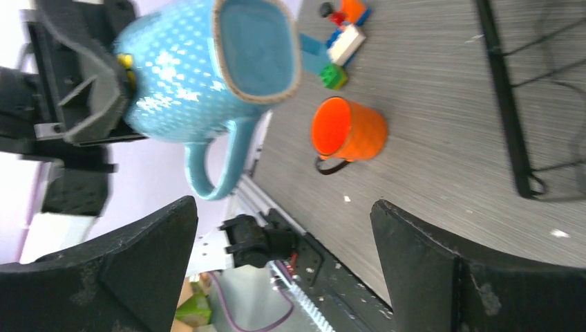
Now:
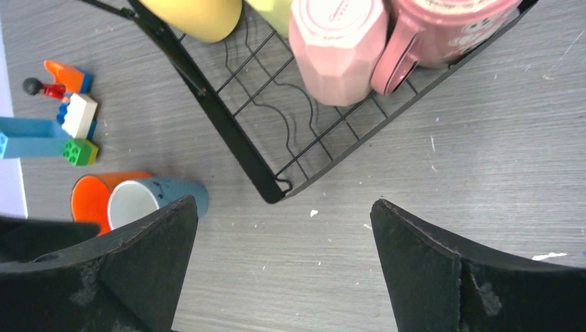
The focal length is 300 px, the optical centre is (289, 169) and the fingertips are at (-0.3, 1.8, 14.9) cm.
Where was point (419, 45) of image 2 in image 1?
out of view
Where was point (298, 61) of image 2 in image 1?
out of view
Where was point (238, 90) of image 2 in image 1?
[535, 59]
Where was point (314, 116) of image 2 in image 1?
out of view
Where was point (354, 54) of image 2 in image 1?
out of view
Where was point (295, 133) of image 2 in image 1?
out of view
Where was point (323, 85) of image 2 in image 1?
out of view
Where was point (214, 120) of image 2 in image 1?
[496, 85]
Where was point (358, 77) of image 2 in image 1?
out of view
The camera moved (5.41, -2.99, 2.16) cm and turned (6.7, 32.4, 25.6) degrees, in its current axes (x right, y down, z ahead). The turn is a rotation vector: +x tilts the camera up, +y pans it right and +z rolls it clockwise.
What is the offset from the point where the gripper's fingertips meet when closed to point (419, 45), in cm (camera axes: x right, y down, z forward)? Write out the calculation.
Same point in image 1: out of view, so can't triangulate
Depth ≈ 22.5 cm
Right of the camera ≈ 9.9 cm
Down from the camera ≈ -9.4 cm
Offset = (right, down, depth) - fingertips = (9.9, -9.4, 22.5) - (-0.3, 1.8, 14.9) = (10.2, -11.2, 7.6) cm
Between the fingers? no
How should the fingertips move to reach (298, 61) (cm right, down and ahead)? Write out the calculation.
Same point in image 1: out of view, so can't triangulate
Depth ≈ 24.5 cm
Right of the camera = (x - centre x) * depth / focal length = (298 - 289) * 24.5 / 300 = 0.7 cm
Down from the camera = (y - centre y) * depth / focal length = (61 - 169) * 24.5 / 300 = -8.8 cm
Offset = (right, down, depth) - fingertips = (0.7, -8.8, 24.5) - (-0.3, 1.8, 14.9) = (1.0, -10.6, 9.6) cm
Between the fingers? no
